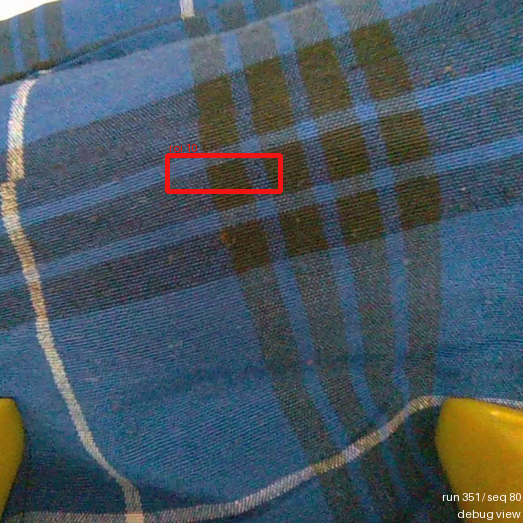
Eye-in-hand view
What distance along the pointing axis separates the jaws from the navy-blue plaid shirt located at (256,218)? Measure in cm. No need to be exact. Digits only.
2
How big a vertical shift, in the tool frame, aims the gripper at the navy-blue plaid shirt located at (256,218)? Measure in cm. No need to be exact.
4 up
